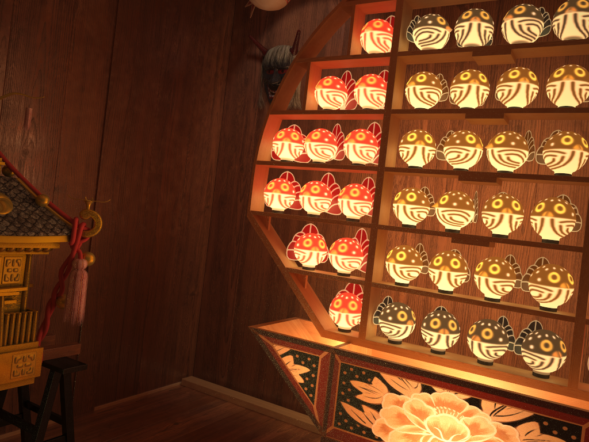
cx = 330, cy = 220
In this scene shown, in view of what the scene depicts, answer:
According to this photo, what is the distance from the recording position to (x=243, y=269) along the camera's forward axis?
3.02 meters

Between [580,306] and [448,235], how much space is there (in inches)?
18.6

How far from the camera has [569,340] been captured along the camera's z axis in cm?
216

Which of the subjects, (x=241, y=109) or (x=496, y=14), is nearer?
(x=496, y=14)

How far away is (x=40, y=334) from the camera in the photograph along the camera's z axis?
1.83 meters

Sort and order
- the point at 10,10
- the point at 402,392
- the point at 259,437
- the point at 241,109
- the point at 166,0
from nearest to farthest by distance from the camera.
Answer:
the point at 402,392 < the point at 10,10 < the point at 259,437 < the point at 166,0 < the point at 241,109

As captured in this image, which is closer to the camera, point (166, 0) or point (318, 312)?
point (318, 312)

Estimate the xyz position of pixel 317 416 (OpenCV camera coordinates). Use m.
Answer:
(-0.05, 0.72, 1.87)

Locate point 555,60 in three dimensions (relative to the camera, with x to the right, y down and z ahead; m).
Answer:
(1.00, -0.71, 2.24)

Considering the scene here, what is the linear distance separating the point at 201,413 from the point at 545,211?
6.57 ft

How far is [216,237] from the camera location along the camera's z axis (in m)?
3.13

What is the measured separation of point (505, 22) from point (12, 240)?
69.8 inches

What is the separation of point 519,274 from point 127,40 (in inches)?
83.0

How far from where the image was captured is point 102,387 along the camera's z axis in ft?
8.49

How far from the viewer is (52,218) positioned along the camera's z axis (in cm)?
174

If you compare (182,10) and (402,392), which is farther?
(182,10)

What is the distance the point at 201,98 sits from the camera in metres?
2.99

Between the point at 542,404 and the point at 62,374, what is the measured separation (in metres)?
1.67

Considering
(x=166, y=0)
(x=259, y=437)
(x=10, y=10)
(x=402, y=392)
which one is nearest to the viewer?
(x=402, y=392)

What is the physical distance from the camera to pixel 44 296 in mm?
2272

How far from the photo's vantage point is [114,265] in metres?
2.58

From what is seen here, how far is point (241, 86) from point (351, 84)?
118cm

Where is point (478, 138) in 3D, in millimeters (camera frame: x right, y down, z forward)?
(528, -291, 1805)
